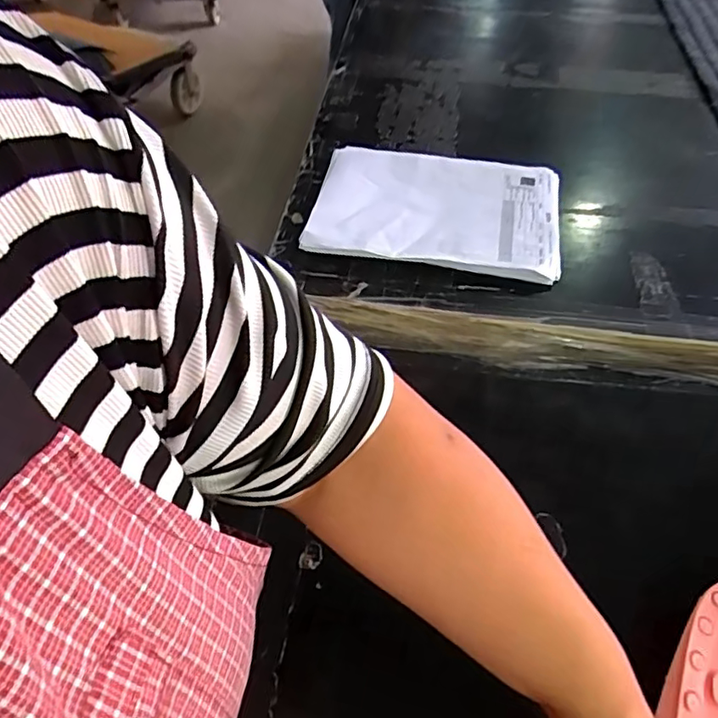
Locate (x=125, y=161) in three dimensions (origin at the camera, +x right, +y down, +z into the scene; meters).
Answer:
(-0.078, -0.066, 0.191)

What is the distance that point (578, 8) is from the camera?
3.568 ft

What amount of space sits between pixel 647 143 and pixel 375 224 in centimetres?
42.6

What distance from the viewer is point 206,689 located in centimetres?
22.0

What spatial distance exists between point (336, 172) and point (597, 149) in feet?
1.222

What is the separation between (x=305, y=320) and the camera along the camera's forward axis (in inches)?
11.03

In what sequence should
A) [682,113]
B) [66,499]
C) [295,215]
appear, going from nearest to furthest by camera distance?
[66,499]
[295,215]
[682,113]

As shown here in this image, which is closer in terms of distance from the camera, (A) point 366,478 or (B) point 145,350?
(B) point 145,350

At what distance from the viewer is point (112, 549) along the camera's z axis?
18.3cm

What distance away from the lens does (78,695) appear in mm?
168

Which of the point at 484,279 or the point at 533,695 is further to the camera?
the point at 484,279

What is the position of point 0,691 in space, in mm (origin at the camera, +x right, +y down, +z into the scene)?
(-90, 84, 145)

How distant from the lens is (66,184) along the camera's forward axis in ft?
0.557

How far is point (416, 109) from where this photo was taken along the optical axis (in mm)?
874

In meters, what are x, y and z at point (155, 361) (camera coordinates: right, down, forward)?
(-0.073, 0.001, 0.206)

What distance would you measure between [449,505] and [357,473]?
0.051 meters

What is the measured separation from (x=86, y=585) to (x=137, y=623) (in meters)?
0.026

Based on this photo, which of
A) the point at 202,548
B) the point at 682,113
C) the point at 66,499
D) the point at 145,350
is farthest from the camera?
the point at 682,113

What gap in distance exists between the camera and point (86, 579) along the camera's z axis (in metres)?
0.175

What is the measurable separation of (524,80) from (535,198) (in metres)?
0.346

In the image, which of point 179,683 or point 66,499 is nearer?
point 66,499

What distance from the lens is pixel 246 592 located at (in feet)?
0.841

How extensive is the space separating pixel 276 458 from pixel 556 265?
0.486 metres
